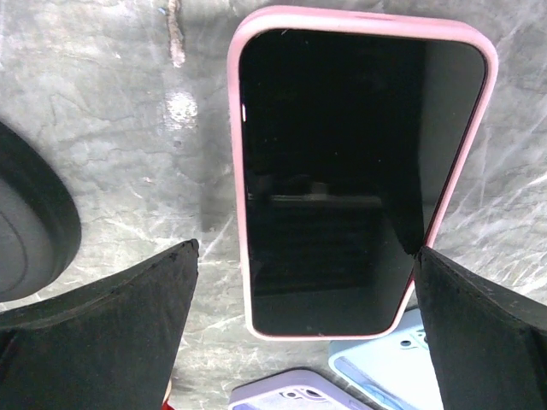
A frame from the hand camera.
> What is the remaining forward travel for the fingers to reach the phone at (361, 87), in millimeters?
15mm
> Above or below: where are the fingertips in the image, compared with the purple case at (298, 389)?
Above
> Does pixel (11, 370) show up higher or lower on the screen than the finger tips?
Lower
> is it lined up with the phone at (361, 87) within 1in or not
Nope
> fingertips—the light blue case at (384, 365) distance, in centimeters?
12.6cm
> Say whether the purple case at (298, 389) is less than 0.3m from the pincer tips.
Yep
